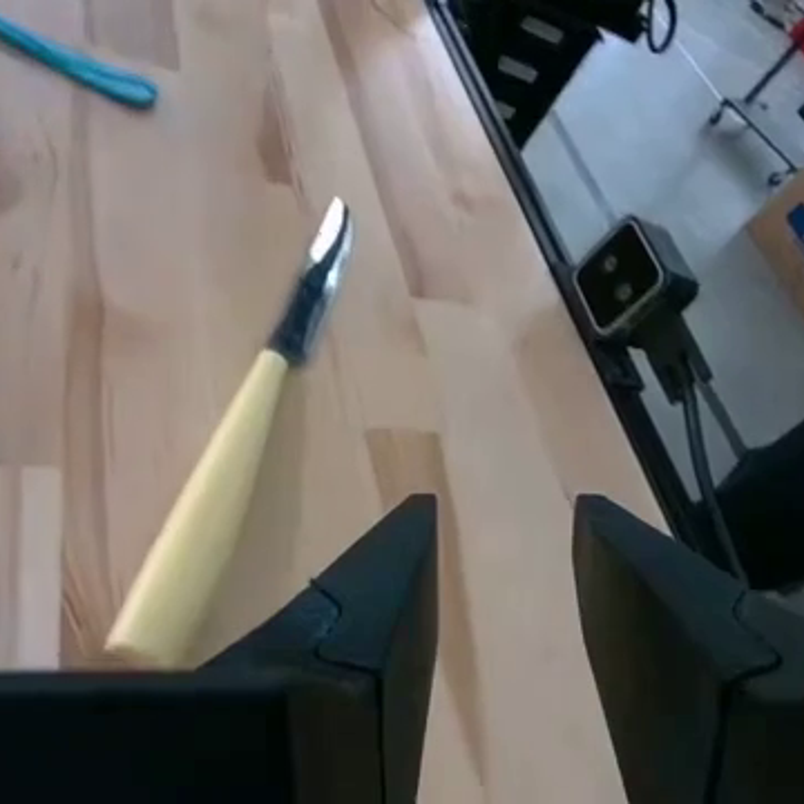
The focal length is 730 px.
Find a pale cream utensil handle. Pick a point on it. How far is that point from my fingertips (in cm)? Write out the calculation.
Where the fingertips would meet: at (516, 535), depth ≈ 11.0 cm
Pale cream utensil handle: at (159, 624), depth ≈ 17.0 cm
Forward = object depth - fingertip depth = 17.0 - 11.0 = 6.0 cm
Right of the fingertips ≈ -7.9 cm
Down from the fingertips ≈ 3.2 cm
Total distance = √(forward² + right² + down²) = √(6.0² + (-7.9)² + 3.2²) = 10.4 cm
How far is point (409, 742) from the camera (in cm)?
7.9
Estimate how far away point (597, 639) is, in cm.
9.2
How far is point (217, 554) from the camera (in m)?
0.188
